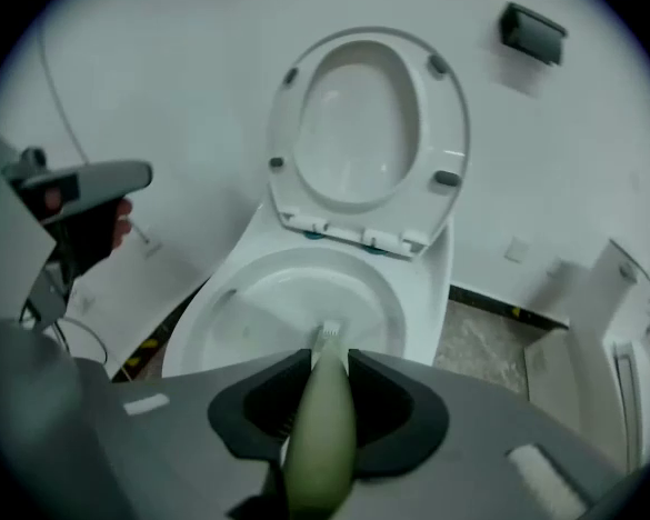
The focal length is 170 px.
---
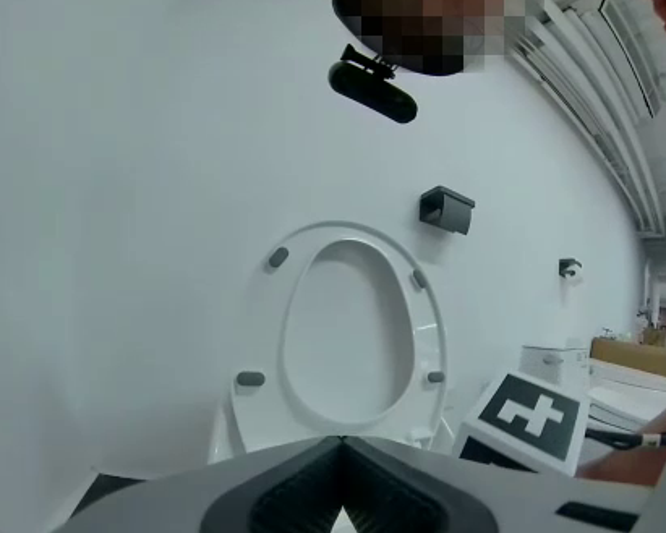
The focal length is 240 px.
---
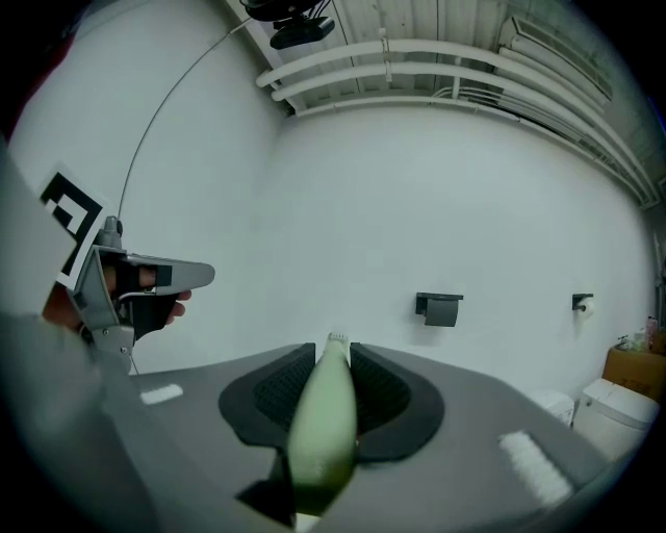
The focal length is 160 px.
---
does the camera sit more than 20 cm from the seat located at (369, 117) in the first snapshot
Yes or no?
Yes
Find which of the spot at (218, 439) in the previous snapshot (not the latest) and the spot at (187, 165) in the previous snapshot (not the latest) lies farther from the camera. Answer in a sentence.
The spot at (187, 165) in the previous snapshot (not the latest) is the farther one.
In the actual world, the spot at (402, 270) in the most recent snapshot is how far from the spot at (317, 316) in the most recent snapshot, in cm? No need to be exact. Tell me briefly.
Estimated: 47 cm.
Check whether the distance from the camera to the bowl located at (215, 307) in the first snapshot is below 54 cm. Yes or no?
Yes
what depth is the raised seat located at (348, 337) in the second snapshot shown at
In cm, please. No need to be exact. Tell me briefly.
Approximately 40 cm.
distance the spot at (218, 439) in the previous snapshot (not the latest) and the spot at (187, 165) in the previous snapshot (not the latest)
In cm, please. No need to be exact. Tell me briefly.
Close to 68 cm.
